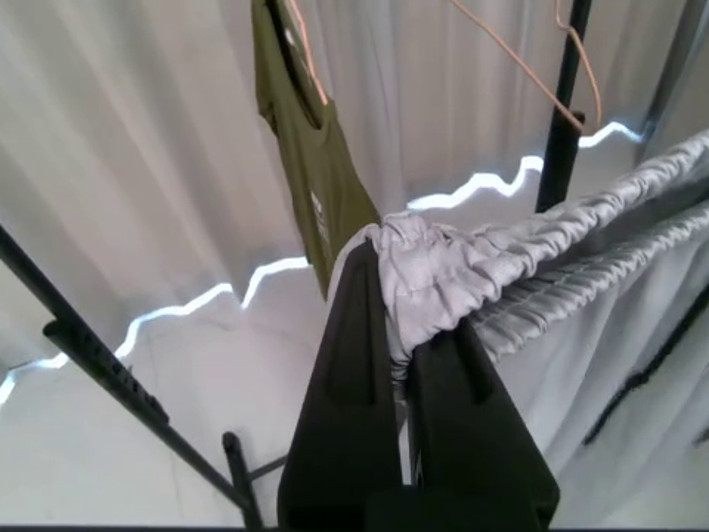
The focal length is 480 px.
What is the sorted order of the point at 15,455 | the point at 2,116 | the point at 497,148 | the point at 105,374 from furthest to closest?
the point at 497,148
the point at 15,455
the point at 2,116
the point at 105,374

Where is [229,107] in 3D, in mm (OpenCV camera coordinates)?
(-306, -390, 1178)

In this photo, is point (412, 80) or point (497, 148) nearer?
point (412, 80)

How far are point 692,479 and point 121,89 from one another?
1459 mm

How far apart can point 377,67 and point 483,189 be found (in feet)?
2.137

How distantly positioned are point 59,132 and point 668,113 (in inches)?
66.79

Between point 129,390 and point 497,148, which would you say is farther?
point 497,148

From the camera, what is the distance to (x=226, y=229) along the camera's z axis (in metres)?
1.389

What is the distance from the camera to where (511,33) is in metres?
1.343

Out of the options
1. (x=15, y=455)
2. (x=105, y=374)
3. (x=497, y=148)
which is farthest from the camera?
(x=497, y=148)

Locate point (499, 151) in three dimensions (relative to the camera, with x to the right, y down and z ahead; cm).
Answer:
(49.3, -38.6, 163.4)

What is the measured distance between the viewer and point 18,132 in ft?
3.289

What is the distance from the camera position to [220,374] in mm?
1314

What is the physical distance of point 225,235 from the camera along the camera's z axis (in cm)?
139.1

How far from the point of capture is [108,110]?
1056 millimetres

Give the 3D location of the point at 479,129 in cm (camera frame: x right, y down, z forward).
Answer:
(39.8, -43.4, 153.6)

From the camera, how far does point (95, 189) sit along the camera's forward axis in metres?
1.162

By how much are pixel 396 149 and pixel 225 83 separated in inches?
19.92

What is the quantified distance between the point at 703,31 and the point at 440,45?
74.8 centimetres

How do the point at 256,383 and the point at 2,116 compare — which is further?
the point at 256,383

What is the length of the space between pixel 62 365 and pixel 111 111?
789 mm

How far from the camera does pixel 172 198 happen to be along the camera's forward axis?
4.177ft

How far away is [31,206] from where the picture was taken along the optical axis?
111.2cm
